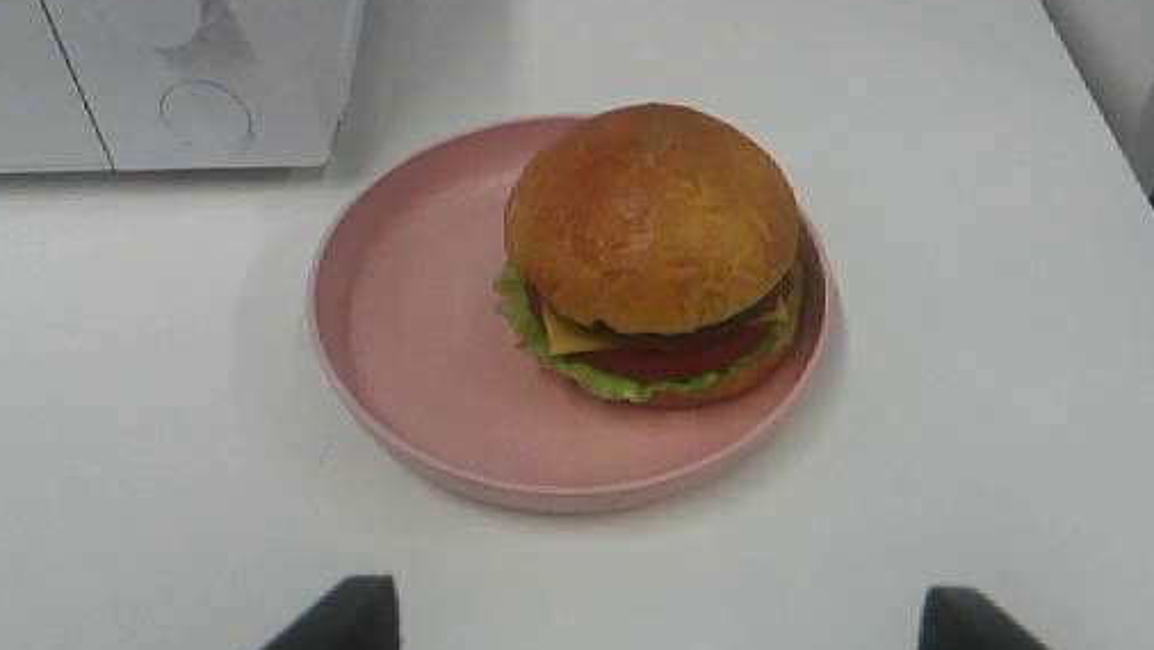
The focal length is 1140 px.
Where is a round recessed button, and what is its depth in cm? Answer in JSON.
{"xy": [201, 110], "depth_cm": 47.7}
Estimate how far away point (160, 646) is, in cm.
37.6
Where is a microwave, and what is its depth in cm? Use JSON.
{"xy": [147, 12], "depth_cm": 42.2}
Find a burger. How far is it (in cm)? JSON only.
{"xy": [648, 281], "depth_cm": 38.8}
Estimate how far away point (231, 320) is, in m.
0.470
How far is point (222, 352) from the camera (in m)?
0.459
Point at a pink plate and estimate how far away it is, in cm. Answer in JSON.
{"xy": [425, 361], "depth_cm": 45.0}
